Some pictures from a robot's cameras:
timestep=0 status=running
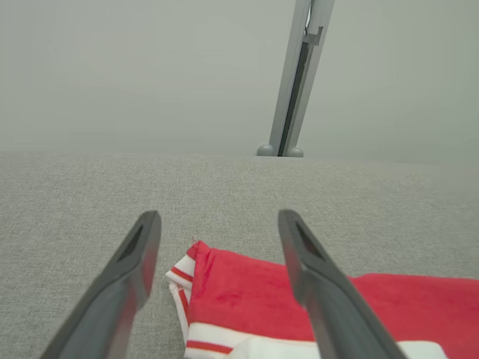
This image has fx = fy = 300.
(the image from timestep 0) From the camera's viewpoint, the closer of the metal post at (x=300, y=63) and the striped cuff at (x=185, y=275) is the striped cuff.
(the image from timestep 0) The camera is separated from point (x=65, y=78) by 0.604 m.
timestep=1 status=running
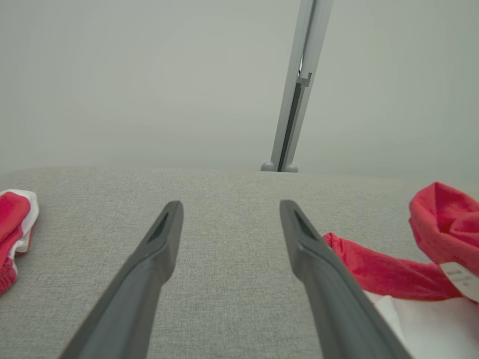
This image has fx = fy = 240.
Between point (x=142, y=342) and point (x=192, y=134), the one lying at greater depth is point (x=192, y=134).
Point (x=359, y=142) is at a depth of 0.757 m.
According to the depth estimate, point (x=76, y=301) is 0.183 m from the camera.
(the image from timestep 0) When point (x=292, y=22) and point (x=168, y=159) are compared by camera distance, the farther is point (x=292, y=22).
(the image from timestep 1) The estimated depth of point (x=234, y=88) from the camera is 0.659 m.
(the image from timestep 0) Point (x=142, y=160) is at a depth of 0.369 m.
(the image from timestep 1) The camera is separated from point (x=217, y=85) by 0.651 m.
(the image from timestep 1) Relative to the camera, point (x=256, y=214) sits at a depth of 0.305 m.
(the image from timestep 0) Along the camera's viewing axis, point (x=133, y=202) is 0.273 m out.
